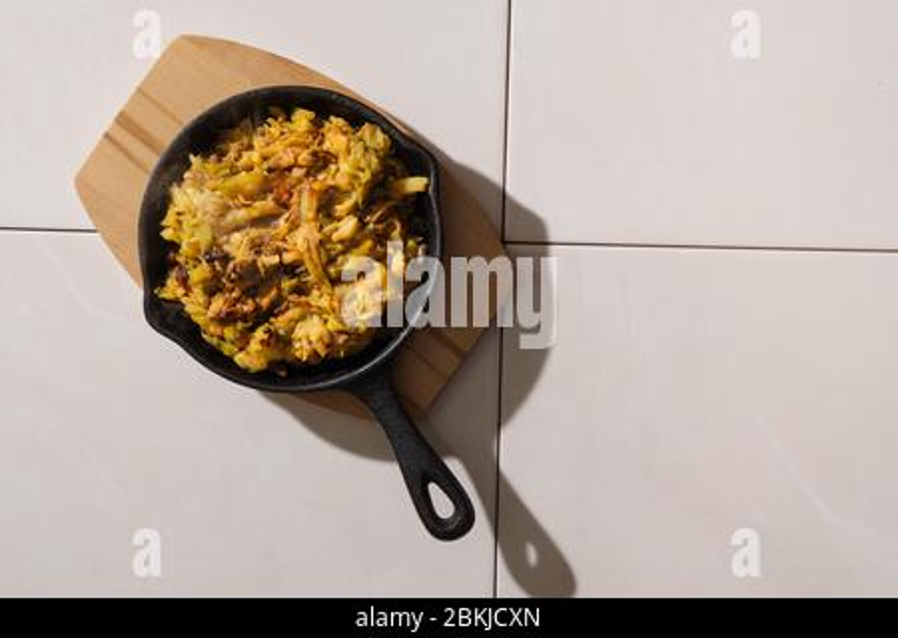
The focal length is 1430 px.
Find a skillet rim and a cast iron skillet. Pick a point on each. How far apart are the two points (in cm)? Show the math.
Skillet rim: at (294, 375), depth ≈ 78.1 cm
Cast iron skillet: at (322, 373), depth ≈ 78.3 cm
Difference in the image plane ≈ 1.5 cm
Depth difference = 78.3 - 78.1 = 0.2 cm
Total distance = sqrt(difference in the image plane^2 + depth difference^2) = sqrt(1.5^2 + 0.2^2) = 1.5 cm
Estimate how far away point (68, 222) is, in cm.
83.4
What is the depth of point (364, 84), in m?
0.835
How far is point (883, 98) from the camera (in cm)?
85.4
